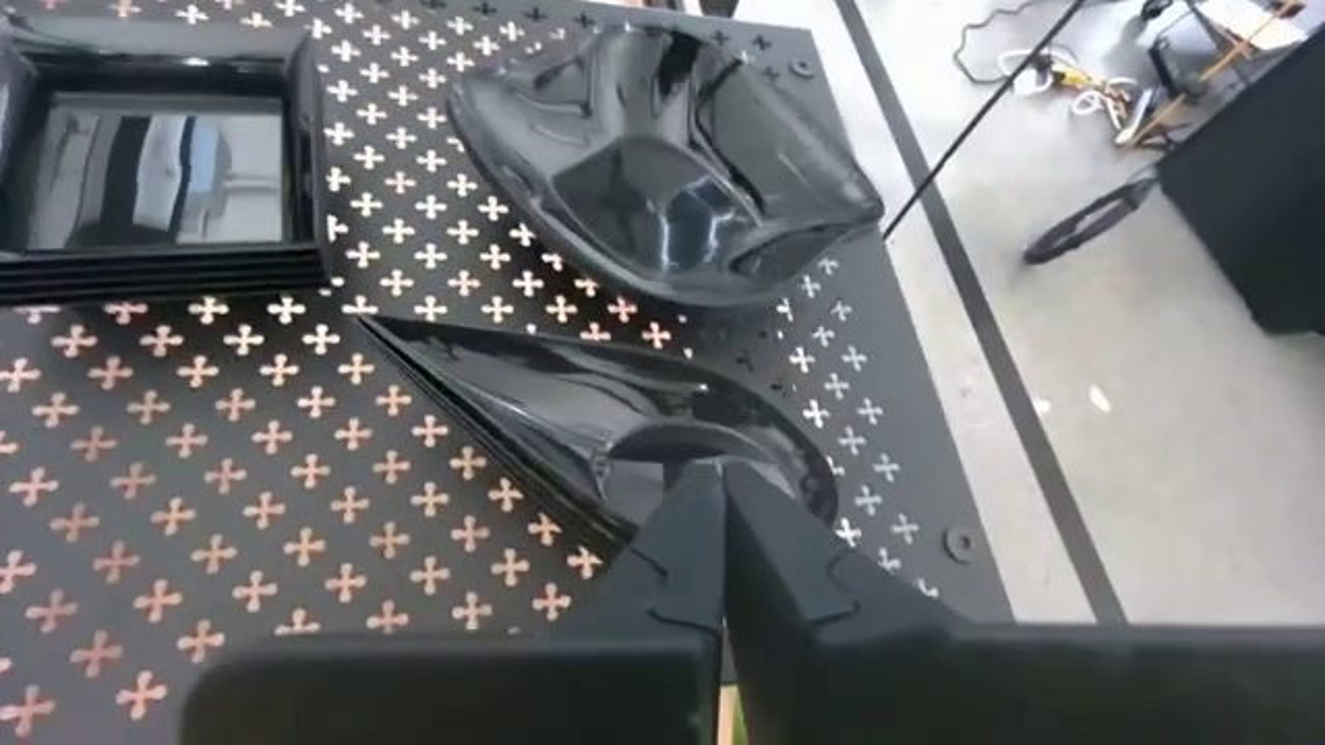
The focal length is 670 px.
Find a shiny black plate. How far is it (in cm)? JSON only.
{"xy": [665, 164], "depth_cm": 18.1}
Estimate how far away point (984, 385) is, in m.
1.439
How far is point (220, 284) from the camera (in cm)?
14.2
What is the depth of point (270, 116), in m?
0.159
